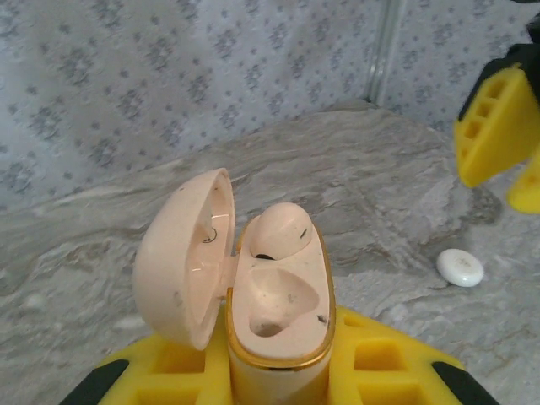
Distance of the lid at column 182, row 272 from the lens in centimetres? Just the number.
5.5

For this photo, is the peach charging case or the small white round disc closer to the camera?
peach charging case

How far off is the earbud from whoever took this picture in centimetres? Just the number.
8.1

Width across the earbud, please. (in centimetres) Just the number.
1.4

